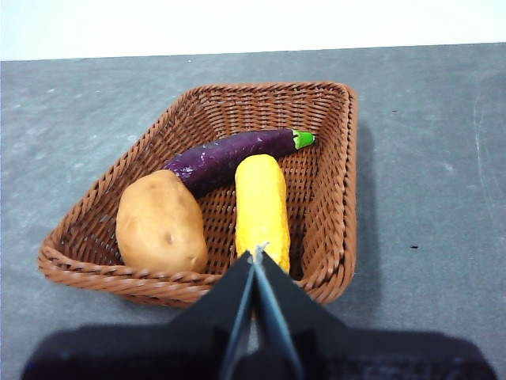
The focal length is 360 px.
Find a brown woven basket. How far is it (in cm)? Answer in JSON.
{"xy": [320, 114], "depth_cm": 38.3}
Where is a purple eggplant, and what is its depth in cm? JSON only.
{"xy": [206, 168], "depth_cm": 30.5}
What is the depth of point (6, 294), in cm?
27.1
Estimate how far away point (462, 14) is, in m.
0.606
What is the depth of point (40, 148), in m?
0.459
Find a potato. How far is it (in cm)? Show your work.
Position in the image: (159, 219)
Endpoints: (116, 220), (202, 220)
Size in pixels = 202 - 116 = 86 px
Actual size ≈ 5.6 cm
Depth = focal length · actual size / size in pixels = 360 · 5.6 / 86 = 23.4 cm
